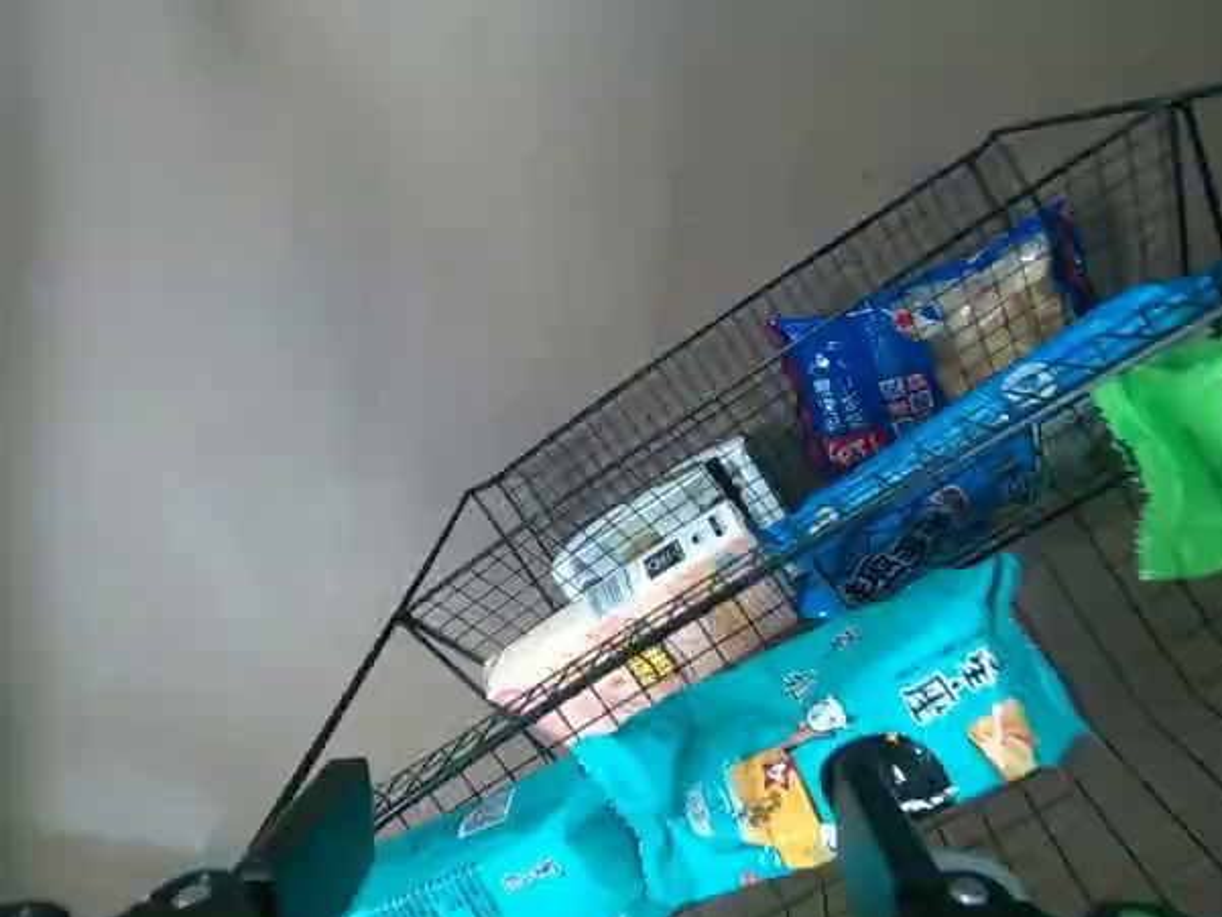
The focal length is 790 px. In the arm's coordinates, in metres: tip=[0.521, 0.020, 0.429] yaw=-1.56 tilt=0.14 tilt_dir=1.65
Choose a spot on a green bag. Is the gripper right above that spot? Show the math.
Green bag: at (1220, 438)
Where the gripper would land: (703, 548)
Offset right in the picture ~ 0.127 m
Offset up in the picture ~ 0.063 m
Picture right, in the arm's axes = (cos(yaw), sin(yaw)) = (cos(-1.56), sin(-1.56)) = (0.011, -1.000)
Picture up, in the arm's axes = (-sin(yaw), cos(yaw)) = (1.000, 0.011)
Move = offset right * picture right + offset up * picture up = 0.127 * (0.011, -1.000) + 0.063 * (1.000, 0.011) = (0.064, -0.126) m
New position = tip + move = (0.521, 0.020) + (0.064, -0.126) = (0.585, -0.106) m
Distance to move = sqrt(0.064**2 + (-0.126)**2) = 0.141 m
Lined up (within 0.02 m)? 0.141 >= 0.02, so no
